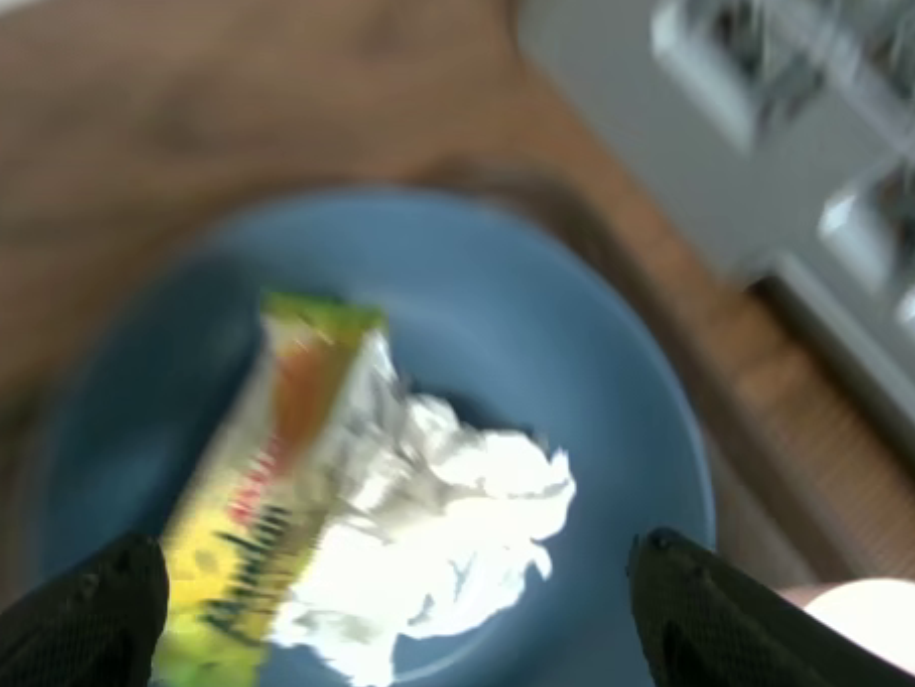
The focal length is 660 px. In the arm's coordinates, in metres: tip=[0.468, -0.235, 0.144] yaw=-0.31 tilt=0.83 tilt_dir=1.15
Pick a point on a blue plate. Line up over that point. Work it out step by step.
Blue plate: at (516, 335)
Going straight down, the gripper lands at: (347, 574)
Offset right in the image ≈ 0.060 m
Offset up in the image ≈ 0.082 m
Image right, in the arm's axes = (cos(yaw), sin(yaw)) = (cos(-0.31), sin(-0.31)) = (0.952, -0.305)
Image up, in the arm's axes = (-sin(yaw), cos(yaw)) = (0.305, 0.952)
Move = offset right × image right + offset up × image up = 0.060 × (0.952, -0.305) + 0.082 × (0.305, 0.952) = (0.082, 0.060) m
New position = tip + move = (0.468, -0.235) + (0.082, 0.060) = (0.550, -0.175) m
Length of the move = √(0.082² + 0.060²) = 0.102 m
Lined up to begin with (within 0.02 m)? 0.102 ≥ 0.02, so no
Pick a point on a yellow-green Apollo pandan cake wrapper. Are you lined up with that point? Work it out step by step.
Yellow-green Apollo pandan cake wrapper: at (256, 502)
Going straight down, the gripper lands at: (347, 574)
Offset right in the image ≈ -0.029 m
Offset up in the image ≈ 0.020 m
Image right, in the arm's axes = (cos(yaw), sin(yaw)) = (cos(-0.31), sin(-0.31)) = (0.952, -0.305)
Image up, in the arm's axes = (-sin(yaw), cos(yaw)) = (0.305, 0.952)
Move = offset right × image right + offset up × image up = -0.029 × (0.952, -0.305) + 0.020 × (0.305, 0.952) = (-0.022, 0.028) m
New position = tip + move = (0.468, -0.235) + (-0.022, 0.028) = (0.446, -0.207) m
Length of the move = √((-0.022)² + 0.028²) = 0.036 m
Lined up (within 0.02 m)? 0.036 ≥ 0.02, so no
